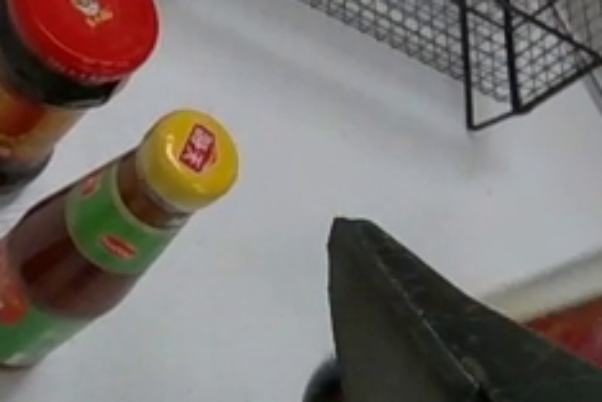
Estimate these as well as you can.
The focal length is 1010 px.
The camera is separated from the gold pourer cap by 0.328 meters.
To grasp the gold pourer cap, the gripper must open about 0.032 meters.
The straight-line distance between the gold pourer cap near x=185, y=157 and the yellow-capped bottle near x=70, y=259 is 0.076 meters.
